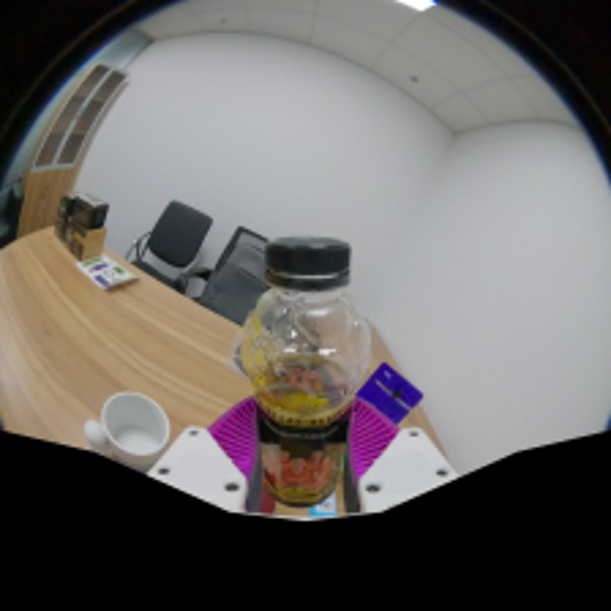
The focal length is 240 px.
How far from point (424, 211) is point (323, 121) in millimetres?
998

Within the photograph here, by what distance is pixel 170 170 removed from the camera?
136.2cm

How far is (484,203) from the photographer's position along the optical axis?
3.095ft

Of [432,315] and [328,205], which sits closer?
[432,315]

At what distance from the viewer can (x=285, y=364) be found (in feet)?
0.288

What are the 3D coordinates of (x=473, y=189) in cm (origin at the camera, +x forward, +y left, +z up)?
(105.3, -101.8, 70.1)

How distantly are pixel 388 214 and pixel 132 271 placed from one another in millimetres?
1633

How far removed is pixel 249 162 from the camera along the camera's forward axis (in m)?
1.416

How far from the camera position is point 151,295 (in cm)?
54.2

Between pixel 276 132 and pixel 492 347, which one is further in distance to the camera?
pixel 276 132

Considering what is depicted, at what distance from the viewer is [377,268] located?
1736 millimetres

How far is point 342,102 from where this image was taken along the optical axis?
1.280 m

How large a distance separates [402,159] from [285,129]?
35.36 inches

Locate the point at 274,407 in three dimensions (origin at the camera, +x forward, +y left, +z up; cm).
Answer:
(9.6, 1.4, -4.5)

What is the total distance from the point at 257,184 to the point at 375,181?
83.7cm

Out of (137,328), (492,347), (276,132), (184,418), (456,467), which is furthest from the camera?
(276,132)

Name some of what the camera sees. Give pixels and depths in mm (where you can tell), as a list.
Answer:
- white cup [129,424]: 214 mm
- clear plastic bottle [301,369]
- wooden table [110,328]: 360 mm
- blue box [396,399]: 461 mm

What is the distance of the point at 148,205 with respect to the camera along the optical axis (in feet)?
4.704
